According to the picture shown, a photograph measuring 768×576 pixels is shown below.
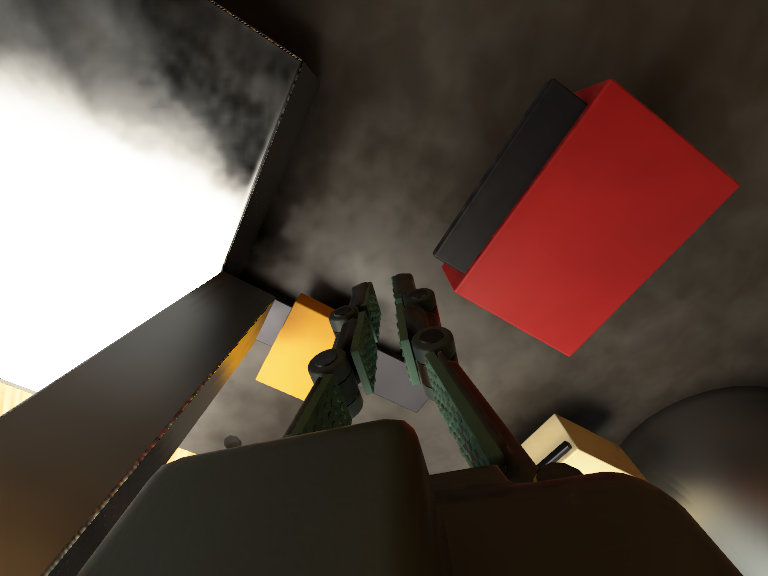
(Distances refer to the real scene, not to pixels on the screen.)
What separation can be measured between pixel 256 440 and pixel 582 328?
0.42 meters

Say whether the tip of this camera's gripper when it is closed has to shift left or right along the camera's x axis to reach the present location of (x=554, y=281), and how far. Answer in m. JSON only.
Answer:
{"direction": "right", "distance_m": 0.127}

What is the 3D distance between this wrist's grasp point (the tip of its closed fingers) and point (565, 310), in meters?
0.15

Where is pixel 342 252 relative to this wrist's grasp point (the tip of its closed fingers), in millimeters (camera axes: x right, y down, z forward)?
(-45, -50, 138)

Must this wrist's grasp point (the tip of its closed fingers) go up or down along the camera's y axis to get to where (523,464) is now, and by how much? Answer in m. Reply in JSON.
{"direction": "down", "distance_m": 0.028}

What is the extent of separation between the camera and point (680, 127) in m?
0.26

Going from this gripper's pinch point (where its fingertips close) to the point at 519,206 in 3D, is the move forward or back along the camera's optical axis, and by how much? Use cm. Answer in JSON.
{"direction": "forward", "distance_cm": 3.1}

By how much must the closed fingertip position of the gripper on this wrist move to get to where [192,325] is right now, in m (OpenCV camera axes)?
(-0.122, 0.011, 0.016)

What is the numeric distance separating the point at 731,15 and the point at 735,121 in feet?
0.27

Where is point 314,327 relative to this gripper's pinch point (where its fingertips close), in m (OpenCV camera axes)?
(-0.070, 0.027, 0.122)

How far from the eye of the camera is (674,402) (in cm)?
38.3

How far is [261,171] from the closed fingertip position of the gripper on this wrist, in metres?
0.15

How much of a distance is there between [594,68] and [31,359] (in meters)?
0.58

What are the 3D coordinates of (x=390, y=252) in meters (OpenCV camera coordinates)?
(0.007, -0.037, 0.309)

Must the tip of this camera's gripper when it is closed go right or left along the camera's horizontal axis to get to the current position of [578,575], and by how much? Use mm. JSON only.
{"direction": "right", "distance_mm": 20}

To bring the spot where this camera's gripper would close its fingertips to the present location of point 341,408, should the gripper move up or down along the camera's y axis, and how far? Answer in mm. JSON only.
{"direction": "down", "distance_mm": 32}

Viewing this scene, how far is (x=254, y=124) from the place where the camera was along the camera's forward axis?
0.21 metres

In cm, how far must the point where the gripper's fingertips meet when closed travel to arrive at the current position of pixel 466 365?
23.1

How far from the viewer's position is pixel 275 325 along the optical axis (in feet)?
1.07

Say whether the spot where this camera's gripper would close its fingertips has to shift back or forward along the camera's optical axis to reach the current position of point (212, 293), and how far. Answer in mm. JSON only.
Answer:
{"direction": "forward", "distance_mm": 50}
